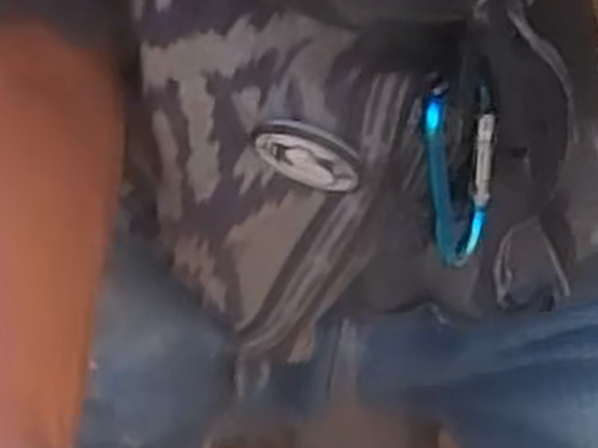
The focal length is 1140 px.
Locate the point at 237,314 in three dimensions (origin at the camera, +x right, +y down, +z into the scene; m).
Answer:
(-0.025, 0.038, 0.477)

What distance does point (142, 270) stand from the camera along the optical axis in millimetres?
497

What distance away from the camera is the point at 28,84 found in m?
0.418

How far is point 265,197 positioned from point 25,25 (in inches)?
4.14

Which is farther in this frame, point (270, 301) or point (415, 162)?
point (270, 301)

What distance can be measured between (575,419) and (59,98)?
0.251 metres

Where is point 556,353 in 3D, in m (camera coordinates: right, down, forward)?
(0.113, 0.056, 0.489)

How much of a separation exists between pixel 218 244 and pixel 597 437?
0.594 feet

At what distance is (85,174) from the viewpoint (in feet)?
1.373

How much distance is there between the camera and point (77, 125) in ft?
1.389

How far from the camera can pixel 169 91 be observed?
0.431m

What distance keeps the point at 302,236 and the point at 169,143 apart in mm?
64

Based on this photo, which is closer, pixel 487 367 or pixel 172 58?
pixel 172 58

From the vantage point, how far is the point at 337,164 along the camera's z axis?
391mm

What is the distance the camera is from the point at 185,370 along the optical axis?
1.683 feet

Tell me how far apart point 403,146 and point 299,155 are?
0.039 meters

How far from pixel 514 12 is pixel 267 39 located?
0.393 feet

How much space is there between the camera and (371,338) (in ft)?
1.690

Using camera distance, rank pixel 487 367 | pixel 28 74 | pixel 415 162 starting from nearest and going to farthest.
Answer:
pixel 415 162, pixel 28 74, pixel 487 367

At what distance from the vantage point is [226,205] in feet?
1.456

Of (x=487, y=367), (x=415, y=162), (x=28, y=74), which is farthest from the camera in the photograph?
(x=487, y=367)

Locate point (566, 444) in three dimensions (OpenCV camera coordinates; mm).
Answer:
(117, 96, 484)
